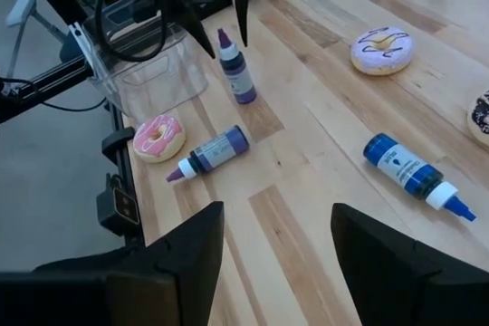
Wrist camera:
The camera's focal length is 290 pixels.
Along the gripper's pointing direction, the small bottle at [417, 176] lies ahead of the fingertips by 17.1 centimeters.
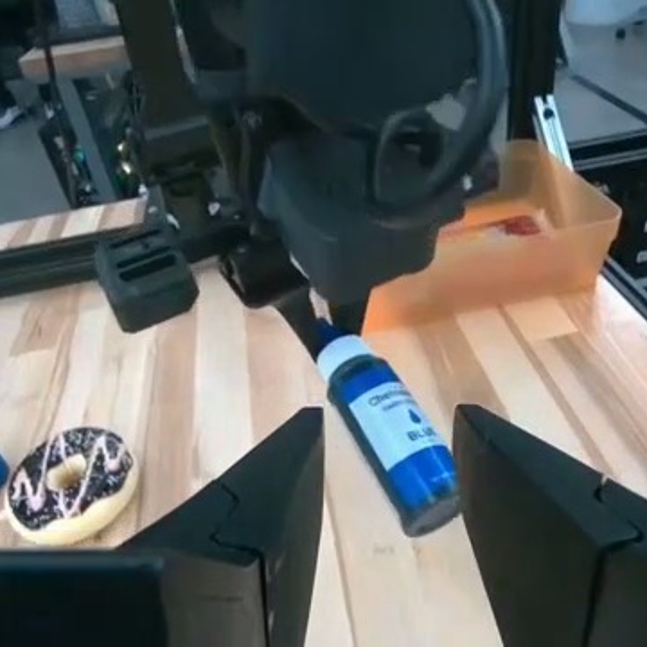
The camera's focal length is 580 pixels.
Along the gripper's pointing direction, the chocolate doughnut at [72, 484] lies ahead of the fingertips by 21.9 centimeters.
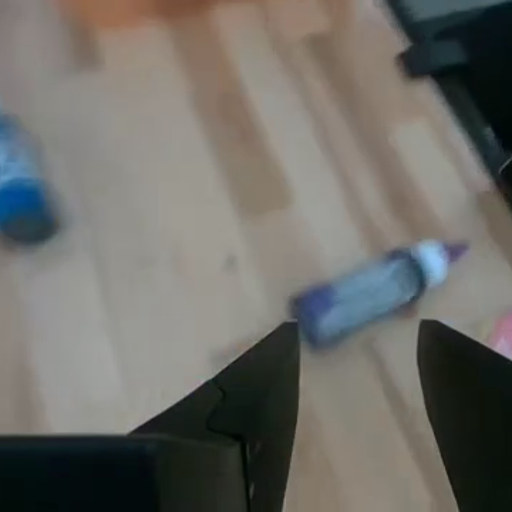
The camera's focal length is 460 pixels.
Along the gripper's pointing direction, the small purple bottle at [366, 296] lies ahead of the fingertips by 14.1 centimeters.
